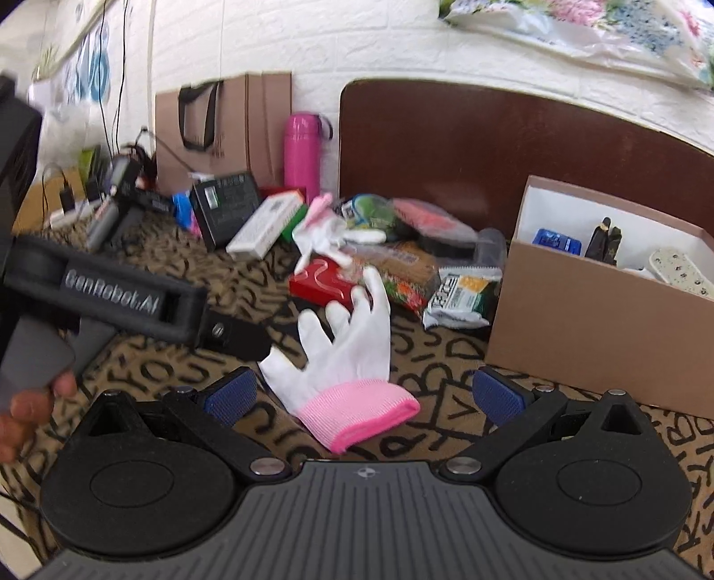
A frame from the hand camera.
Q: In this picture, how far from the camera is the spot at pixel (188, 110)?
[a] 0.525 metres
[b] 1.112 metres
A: a
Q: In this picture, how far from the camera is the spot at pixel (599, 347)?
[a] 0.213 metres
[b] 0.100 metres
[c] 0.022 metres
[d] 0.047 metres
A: a
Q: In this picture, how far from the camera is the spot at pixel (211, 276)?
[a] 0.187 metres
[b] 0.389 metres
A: b
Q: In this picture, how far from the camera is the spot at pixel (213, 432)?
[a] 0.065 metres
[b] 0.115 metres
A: a
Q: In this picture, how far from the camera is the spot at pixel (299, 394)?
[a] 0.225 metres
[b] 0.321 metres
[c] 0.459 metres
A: a
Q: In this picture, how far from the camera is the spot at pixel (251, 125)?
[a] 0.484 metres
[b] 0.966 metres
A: a
